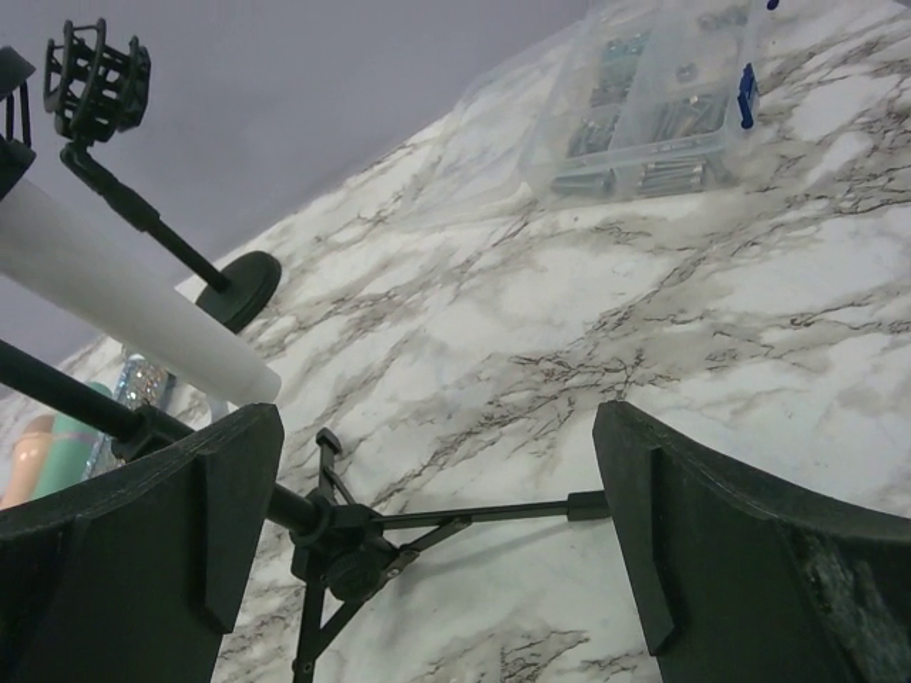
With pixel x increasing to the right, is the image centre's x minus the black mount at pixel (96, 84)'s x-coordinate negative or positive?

positive

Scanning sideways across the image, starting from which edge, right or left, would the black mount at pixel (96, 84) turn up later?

right

